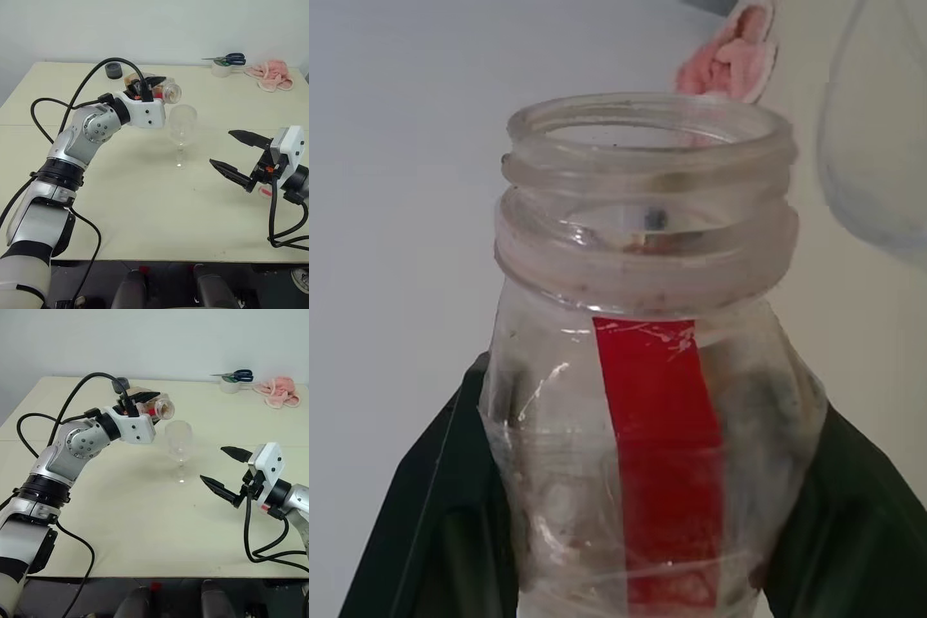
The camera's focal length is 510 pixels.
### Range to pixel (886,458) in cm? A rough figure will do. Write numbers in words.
seven centimetres

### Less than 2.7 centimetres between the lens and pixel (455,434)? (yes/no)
no

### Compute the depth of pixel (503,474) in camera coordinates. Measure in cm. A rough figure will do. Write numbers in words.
six centimetres

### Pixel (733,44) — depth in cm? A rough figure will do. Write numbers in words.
fifty-seven centimetres

